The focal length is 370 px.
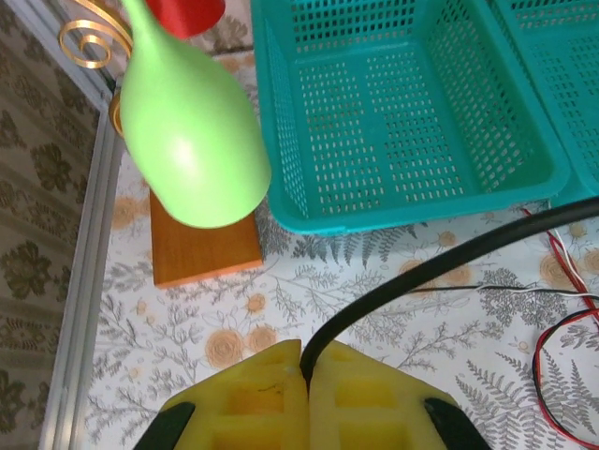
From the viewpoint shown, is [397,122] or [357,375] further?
[397,122]

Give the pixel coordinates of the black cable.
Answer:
(449, 262)

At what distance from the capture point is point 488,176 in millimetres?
401

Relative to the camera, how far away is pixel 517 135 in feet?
1.160

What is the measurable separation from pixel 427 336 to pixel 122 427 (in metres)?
0.314

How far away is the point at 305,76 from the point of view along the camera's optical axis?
516 mm

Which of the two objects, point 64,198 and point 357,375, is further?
point 64,198

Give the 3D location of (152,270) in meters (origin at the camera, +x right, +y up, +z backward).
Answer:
(-0.174, -0.052, -0.420)

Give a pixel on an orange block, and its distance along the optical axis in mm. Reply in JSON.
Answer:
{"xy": [201, 248], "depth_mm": 406}

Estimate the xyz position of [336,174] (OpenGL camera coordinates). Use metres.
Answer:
(0.041, 0.062, -0.446)

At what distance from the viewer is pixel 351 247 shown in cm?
40.9

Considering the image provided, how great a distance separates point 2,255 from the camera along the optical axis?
386 millimetres

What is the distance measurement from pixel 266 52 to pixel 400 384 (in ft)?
1.337

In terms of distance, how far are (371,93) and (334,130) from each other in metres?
0.081

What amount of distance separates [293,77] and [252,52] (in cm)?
9.1

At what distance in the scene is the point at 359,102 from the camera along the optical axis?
0.491 m

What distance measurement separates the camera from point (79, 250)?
469mm

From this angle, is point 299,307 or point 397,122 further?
point 397,122

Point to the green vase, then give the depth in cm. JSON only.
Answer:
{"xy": [192, 141], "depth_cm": 18.7}

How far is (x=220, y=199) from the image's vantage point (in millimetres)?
222
